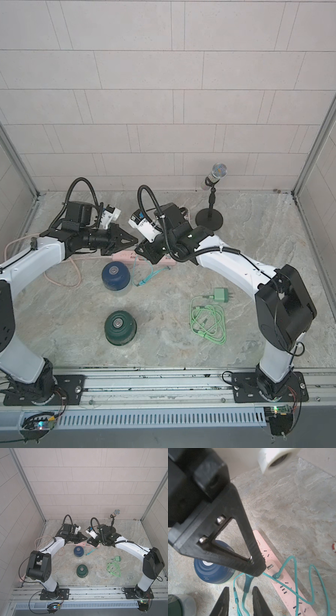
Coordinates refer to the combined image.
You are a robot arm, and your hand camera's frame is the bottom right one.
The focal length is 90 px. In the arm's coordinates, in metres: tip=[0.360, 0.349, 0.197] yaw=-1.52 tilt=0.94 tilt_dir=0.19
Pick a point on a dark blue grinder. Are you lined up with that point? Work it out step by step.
Dark blue grinder: pixel (214, 571)
Where the gripper would land if lowered vertically: (252, 589)
Error right in the picture ≈ -0.063 m
Error up in the picture ≈ 0.027 m
Picture right, in the arm's axes = (cos(yaw), sin(yaw)) = (cos(-1.52), sin(-1.52)) = (0.051, -0.999)
Picture up, in the arm's axes = (-sin(yaw), cos(yaw)) = (0.999, 0.051)
Move = error right · picture right + error up · picture up = -0.063 · (0.051, -0.999) + 0.027 · (0.999, 0.051) = (0.024, 0.064) m
Target = tip + move = (0.360, 0.349) + (0.024, 0.064) = (0.384, 0.413) m
Length of the move = √(0.024² + 0.064²) = 0.068 m
Lined up (within 0.02 m)? 0.068 ≥ 0.02, so no
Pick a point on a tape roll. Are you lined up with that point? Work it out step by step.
Tape roll: pixel (274, 456)
Where the gripper would land if lowered vertically: (252, 589)
Error right in the picture ≈ 0.039 m
Error up in the picture ≈ 0.105 m
Picture right, in the arm's axes = (cos(yaw), sin(yaw)) = (cos(-1.52), sin(-1.52)) = (0.051, -0.999)
Picture up, in the arm's axes = (-sin(yaw), cos(yaw)) = (0.999, 0.051)
Move = error right · picture right + error up · picture up = 0.039 · (0.051, -0.999) + 0.105 · (0.999, 0.051) = (0.107, -0.034) m
Target = tip + move = (0.360, 0.349) + (0.107, -0.034) = (0.467, 0.315) m
Length of the move = √(0.107² + (-0.034)²) = 0.112 m
Lined up (within 0.02 m)? 0.112 ≥ 0.02, so no
